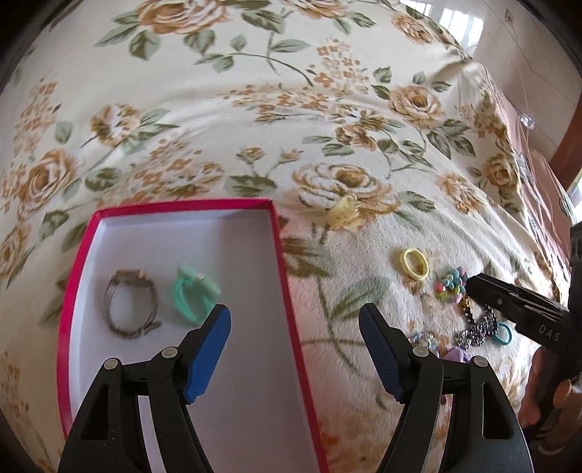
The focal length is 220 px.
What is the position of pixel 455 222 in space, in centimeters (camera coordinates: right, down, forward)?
(25.3, -4.2, 28.6)

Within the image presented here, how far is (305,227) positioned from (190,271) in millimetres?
130

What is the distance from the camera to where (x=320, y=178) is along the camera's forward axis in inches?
11.21

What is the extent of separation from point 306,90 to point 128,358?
1.640ft

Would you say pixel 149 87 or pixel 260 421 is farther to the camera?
pixel 149 87

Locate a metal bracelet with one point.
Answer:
(132, 304)

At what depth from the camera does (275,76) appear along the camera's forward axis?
1.076ft

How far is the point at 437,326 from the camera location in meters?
0.20

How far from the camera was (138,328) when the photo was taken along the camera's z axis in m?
0.15

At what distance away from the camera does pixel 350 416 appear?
0.14m

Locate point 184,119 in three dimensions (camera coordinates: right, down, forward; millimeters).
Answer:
(-193, -226, 310)

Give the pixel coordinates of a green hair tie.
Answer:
[195, 293]

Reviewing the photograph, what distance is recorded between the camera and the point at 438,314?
20.4 centimetres

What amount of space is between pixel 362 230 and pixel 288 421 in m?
0.21

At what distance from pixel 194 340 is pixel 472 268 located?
13.15 inches

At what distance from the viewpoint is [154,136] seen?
28.9 centimetres

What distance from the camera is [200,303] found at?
17.2cm

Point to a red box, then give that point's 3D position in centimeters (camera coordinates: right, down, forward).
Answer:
(277,252), at (-1.6, 0.3, 20.3)

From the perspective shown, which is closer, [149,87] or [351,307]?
[351,307]

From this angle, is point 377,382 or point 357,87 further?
point 357,87
